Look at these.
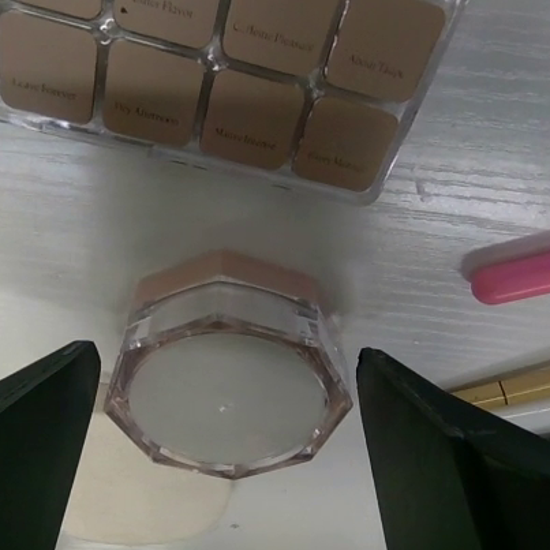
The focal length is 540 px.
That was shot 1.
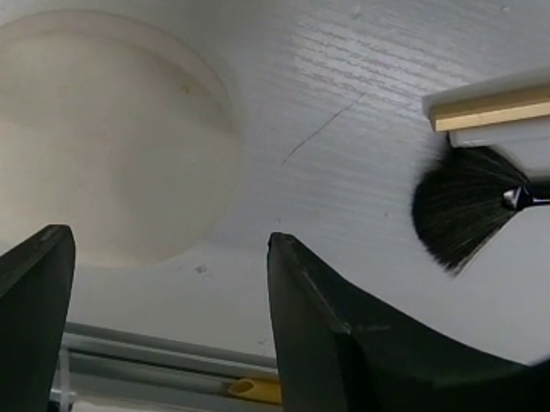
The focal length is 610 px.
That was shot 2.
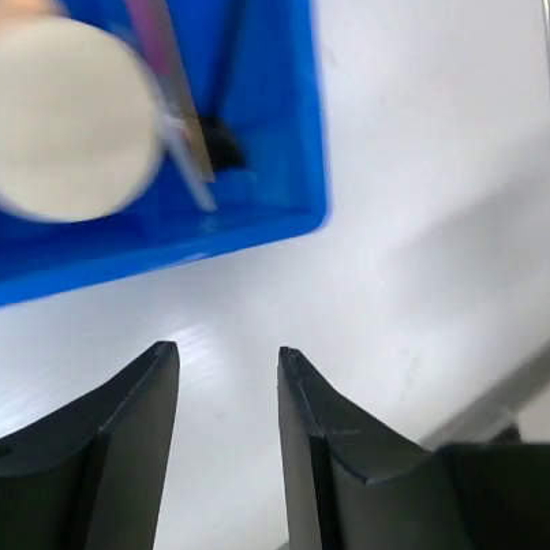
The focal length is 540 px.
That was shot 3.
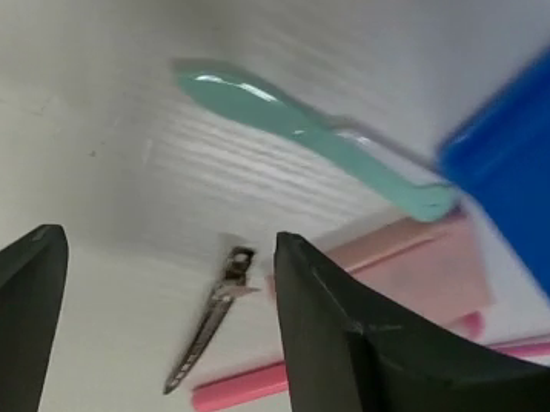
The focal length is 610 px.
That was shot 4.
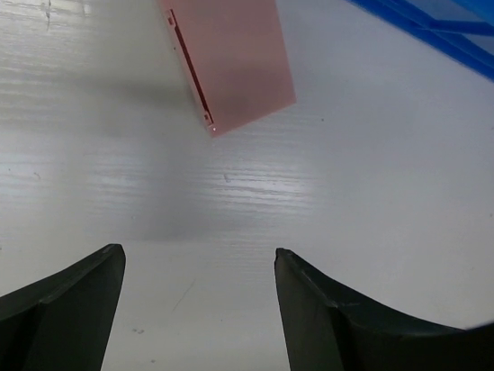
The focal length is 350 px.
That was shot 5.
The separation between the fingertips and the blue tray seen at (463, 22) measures 15.6 cm.
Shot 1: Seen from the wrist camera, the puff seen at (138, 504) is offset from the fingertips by 3.5 cm to the left.
